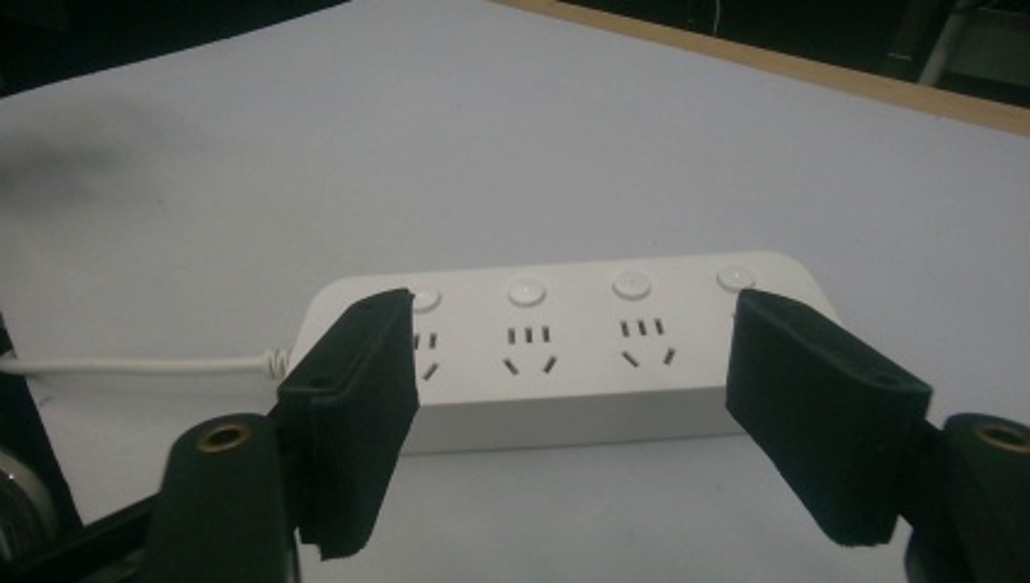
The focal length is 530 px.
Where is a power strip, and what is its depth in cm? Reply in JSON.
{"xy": [574, 353], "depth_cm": 18.7}
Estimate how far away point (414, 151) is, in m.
0.362
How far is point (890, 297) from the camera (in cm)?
24.4
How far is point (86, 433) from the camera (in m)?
0.210
